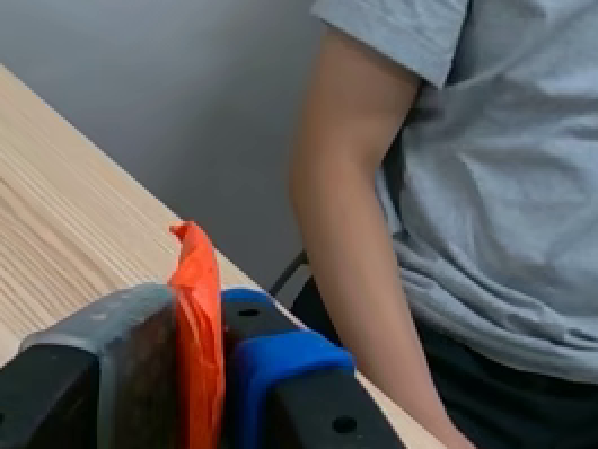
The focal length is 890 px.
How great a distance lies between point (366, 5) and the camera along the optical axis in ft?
2.411

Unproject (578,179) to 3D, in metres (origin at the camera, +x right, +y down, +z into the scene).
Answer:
(0.242, -0.038, 0.776)

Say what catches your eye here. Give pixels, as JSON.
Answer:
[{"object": "orange strap", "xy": [190, 445]}]

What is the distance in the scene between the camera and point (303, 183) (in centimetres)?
80.8

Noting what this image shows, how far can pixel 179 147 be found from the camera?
42.70 inches

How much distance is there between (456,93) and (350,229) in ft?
0.491

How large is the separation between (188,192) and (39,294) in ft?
2.024

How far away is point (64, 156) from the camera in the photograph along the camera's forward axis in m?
0.611

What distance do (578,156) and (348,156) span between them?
0.198m

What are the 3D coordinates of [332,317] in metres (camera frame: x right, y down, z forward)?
(0.030, 0.083, 0.785)

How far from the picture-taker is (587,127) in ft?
2.511

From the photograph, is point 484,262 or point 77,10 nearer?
point 484,262

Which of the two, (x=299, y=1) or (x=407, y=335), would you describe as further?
(x=299, y=1)

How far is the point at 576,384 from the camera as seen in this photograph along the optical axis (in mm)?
819

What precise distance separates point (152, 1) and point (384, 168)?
0.304 meters

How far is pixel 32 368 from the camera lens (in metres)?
0.096

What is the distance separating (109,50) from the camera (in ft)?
3.202

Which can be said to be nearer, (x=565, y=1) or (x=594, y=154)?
(x=565, y=1)
